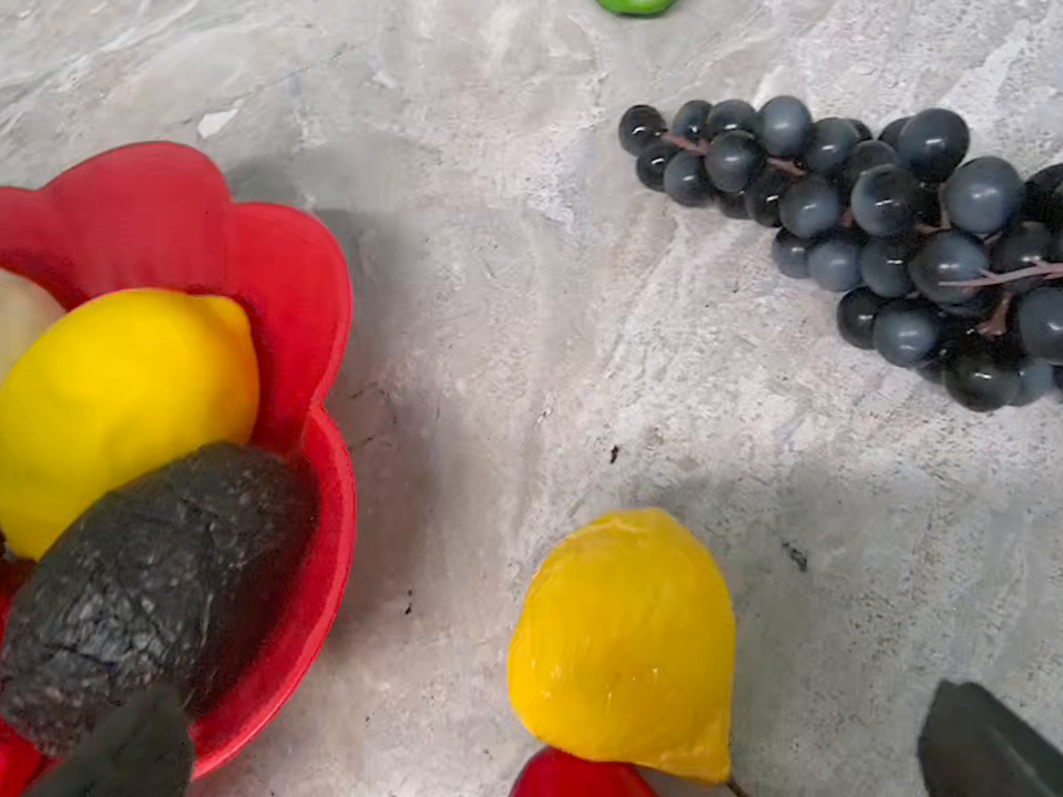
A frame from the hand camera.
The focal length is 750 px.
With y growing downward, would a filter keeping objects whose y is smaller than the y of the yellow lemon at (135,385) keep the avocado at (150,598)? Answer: no
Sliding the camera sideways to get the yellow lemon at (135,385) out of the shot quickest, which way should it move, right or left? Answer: right
